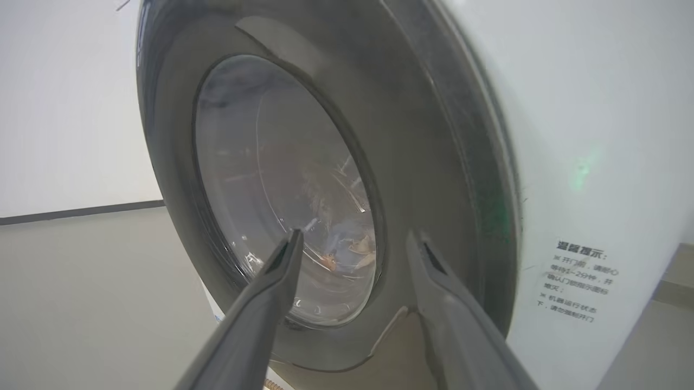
What's the depth of the spot at pixel column 103, row 134 in this frame in m? Roughly is fine. Answer in JSON.
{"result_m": 1.27}
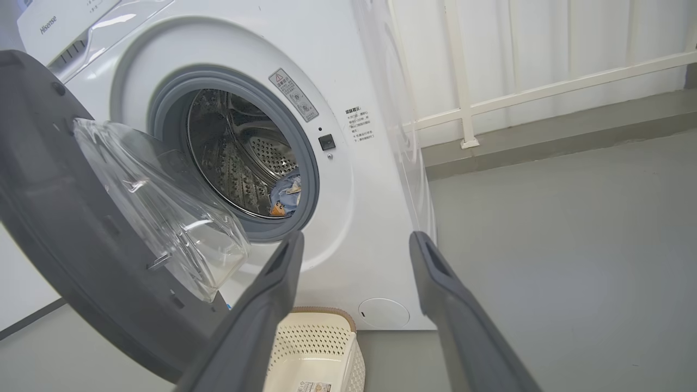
What's the depth of the spot at pixel column 567, row 177 in this frame in m? Roughly is fine. Answer in JSON.
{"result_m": 0.86}
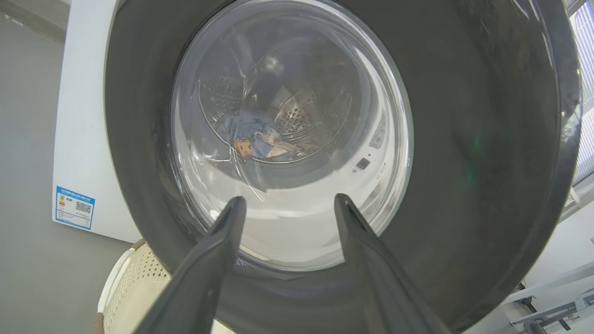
What's the depth of the spot at pixel column 74, row 41 in this frame in m? Roughly is fine. Answer in JSON.
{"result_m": 0.27}
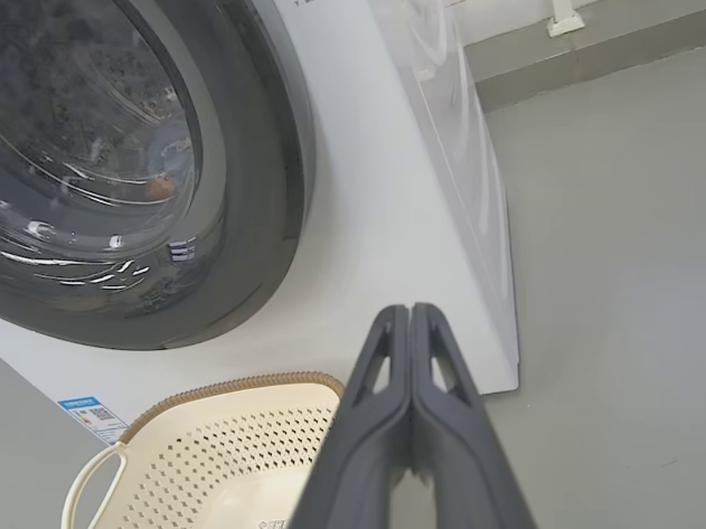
What's the depth of the spot at pixel column 576, row 513 in this frame in m? Roughly is fine. Answer in JSON.
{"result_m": 0.46}
